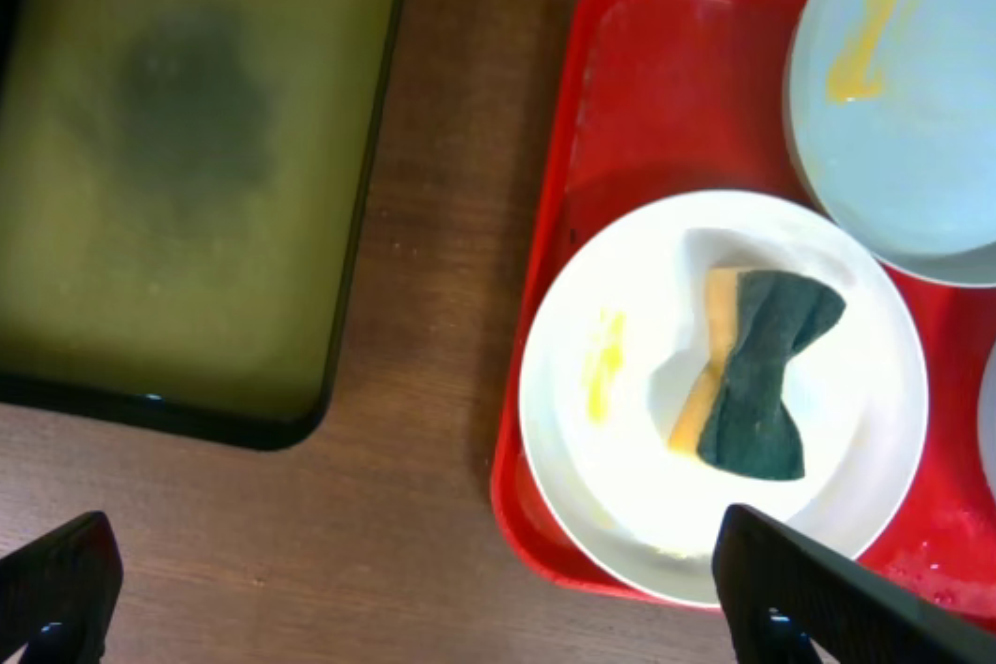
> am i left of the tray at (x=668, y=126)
Yes.
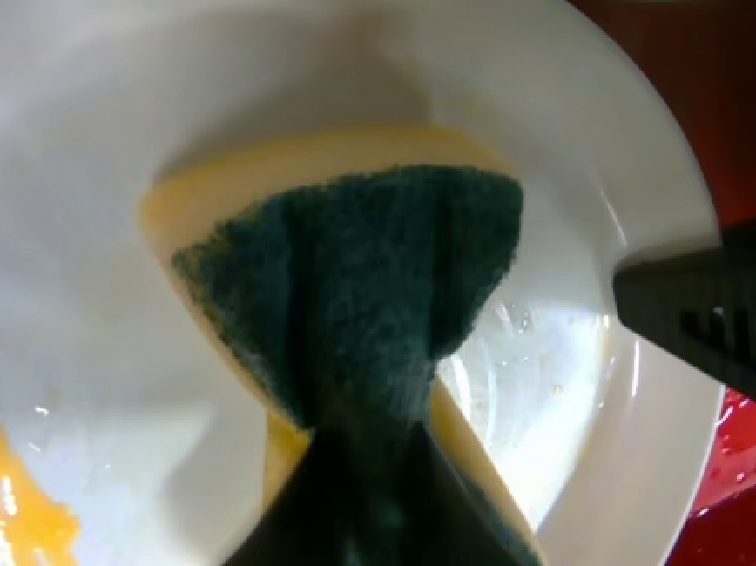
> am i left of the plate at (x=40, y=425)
No.
